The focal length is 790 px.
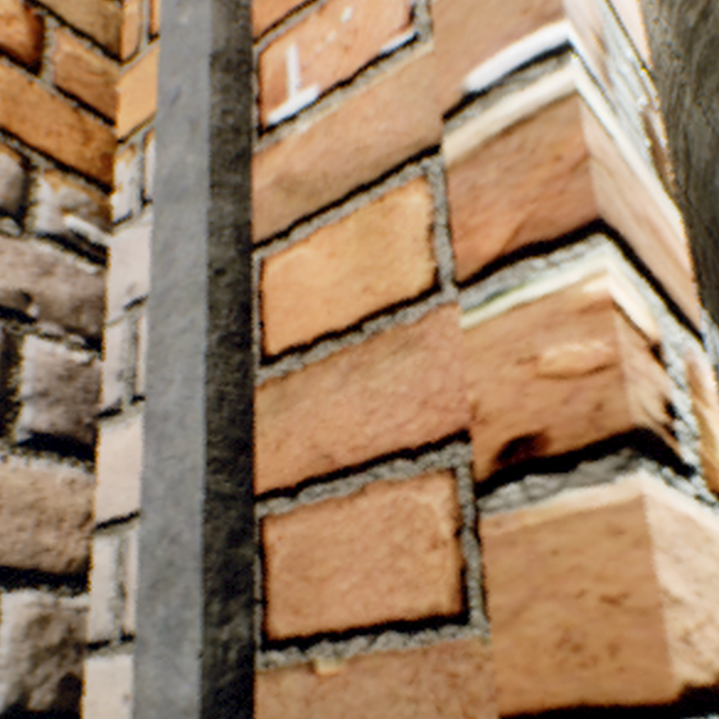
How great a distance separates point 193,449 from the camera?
51 cm

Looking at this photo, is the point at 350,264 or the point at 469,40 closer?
the point at 469,40

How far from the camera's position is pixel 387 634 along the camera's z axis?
0.42 m

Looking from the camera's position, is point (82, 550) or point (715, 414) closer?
point (715, 414)

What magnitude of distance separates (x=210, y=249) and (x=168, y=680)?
0.95 ft

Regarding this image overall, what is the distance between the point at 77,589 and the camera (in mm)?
572

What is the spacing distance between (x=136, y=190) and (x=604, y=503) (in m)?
0.52

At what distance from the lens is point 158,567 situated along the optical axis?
499 mm

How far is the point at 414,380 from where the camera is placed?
47 centimetres

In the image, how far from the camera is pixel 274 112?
2.14 feet

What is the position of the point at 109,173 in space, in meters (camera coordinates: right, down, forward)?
(-0.21, -0.16, 0.74)

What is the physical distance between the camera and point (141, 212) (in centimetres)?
70

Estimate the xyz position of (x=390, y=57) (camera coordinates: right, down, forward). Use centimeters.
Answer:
(2, -20, 58)

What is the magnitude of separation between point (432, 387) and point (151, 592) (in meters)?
0.22

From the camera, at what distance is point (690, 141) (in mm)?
2353

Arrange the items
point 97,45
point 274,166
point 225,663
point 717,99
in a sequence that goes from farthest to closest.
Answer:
point 717,99 → point 97,45 → point 274,166 → point 225,663

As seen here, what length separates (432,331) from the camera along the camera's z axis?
18.7 inches

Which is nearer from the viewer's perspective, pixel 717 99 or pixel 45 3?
pixel 45 3

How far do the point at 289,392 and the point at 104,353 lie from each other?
0.67 feet

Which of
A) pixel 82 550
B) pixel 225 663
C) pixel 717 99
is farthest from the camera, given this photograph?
pixel 717 99

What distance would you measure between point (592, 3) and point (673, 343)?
8.7 inches

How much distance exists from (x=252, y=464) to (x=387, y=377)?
12 cm

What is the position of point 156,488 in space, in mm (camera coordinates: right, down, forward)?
(-133, 88, 527)
